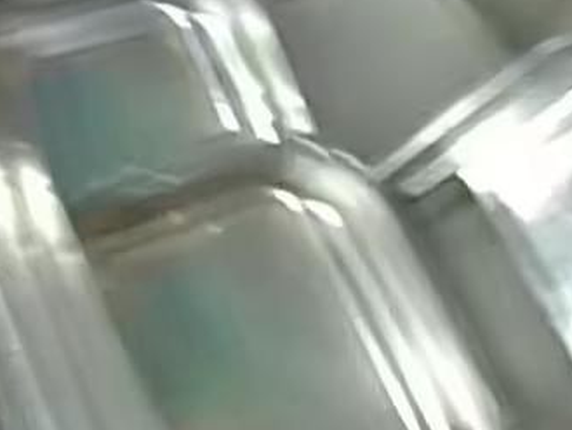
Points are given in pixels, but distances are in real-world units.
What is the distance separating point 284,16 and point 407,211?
276 mm

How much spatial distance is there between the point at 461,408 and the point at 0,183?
37.6 cm

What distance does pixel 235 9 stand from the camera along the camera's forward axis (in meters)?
1.031

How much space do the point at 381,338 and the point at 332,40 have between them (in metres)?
0.358

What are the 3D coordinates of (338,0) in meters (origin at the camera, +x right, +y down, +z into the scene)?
(0.051, -0.208, 1.154)

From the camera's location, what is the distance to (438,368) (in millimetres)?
900

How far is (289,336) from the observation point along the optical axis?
972mm

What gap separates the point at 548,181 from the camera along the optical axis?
0.971 m

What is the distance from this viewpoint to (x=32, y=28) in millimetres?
1036

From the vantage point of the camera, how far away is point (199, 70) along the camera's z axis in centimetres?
105.1

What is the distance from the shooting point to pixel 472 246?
3.251ft

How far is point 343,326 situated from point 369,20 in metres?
0.356

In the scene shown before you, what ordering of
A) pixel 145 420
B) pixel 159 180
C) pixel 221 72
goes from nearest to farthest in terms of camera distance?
pixel 145 420, pixel 159 180, pixel 221 72

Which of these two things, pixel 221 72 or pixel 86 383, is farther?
pixel 221 72

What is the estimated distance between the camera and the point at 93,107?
3.475 ft

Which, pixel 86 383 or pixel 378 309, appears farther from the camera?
pixel 378 309

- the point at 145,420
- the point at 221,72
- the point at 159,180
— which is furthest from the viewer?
the point at 221,72

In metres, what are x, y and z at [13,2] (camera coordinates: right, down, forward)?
(-0.238, -0.185, 1.026)

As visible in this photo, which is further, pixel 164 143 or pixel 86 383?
pixel 164 143

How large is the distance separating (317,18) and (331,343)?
0.359 m

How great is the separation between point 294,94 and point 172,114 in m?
0.116

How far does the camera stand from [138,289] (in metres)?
0.929

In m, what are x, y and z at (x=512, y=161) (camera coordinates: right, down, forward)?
(0.185, -0.044, 0.984)
